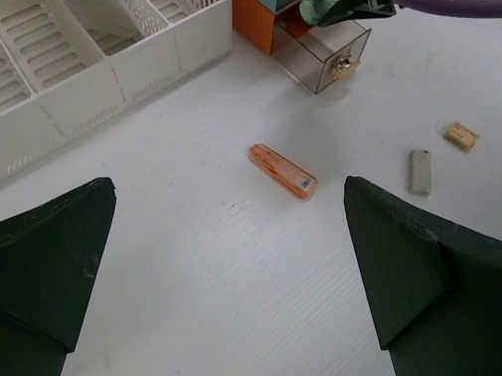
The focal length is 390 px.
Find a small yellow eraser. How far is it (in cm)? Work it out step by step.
Pixel: (458, 134)
Edge pixels: (449, 128), (474, 144)
Size in the image = sqrt((474 - 449)^2 + (144 - 128)^2) = 30 px
True size: about 3.3 cm
Depth = focal length * true size / size in the image = 390 * 3.3 / 30 = 42.9 cm
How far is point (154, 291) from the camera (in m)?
0.372
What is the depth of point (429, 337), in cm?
8.3
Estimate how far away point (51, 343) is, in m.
0.102
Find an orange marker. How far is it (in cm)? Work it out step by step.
Pixel: (299, 181)
Edge pixels: (252, 147), (313, 192)
Size in the image = sqrt((313 - 252)^2 + (192 - 147)^2) = 76 px
True size: about 8.4 cm
Depth = focal length * true size / size in the image = 390 * 8.4 / 76 = 43.1 cm
